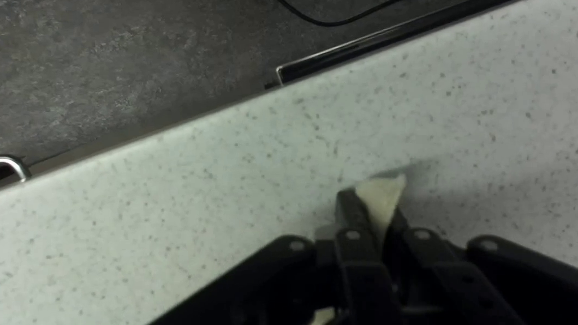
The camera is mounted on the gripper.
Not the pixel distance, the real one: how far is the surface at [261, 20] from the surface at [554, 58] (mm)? 909 millimeters
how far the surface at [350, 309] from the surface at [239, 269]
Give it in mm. 35 millimeters
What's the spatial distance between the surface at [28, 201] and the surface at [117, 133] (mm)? 943 millimeters
